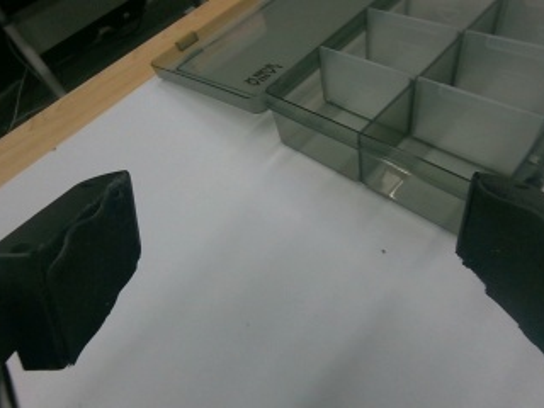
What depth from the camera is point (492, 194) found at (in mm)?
82

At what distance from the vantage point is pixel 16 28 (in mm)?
1253

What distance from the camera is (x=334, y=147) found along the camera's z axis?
196 mm

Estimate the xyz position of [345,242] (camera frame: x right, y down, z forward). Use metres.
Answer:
(0.038, 0.019, 0.188)

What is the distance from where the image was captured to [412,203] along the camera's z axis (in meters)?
0.18

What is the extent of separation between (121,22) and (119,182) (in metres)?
2.13

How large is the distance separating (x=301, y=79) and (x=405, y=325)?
0.15 m

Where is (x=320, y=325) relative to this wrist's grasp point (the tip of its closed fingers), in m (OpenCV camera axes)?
(0.011, 0.053, 0.054)

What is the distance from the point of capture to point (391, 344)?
0.508 ft

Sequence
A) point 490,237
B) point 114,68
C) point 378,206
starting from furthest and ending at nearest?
point 114,68 → point 378,206 → point 490,237

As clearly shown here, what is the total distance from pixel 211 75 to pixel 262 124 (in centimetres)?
7.8

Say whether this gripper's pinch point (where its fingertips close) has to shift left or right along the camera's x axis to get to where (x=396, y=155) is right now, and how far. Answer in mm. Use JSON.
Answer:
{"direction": "right", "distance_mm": 45}

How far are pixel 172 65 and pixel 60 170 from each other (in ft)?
0.39

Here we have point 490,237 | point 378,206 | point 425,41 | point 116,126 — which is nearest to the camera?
point 490,237

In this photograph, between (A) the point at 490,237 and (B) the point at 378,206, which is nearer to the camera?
(A) the point at 490,237

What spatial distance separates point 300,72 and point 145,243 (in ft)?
0.44

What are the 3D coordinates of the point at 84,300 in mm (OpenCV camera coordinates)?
(-37, 19, 73)

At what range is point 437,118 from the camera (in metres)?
0.19

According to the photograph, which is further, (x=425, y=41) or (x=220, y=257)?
(x=425, y=41)

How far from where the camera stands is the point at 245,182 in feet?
0.74

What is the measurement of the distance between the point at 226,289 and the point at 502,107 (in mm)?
154

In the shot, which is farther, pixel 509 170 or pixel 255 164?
pixel 255 164

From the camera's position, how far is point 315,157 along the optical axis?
21.9 centimetres

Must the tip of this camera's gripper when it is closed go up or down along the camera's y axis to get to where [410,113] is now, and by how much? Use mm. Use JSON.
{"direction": "up", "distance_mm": 51}

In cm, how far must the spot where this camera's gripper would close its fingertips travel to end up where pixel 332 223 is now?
8.8

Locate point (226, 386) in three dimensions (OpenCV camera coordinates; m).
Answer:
(-0.019, 0.078, 0.157)

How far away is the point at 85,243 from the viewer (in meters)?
0.07
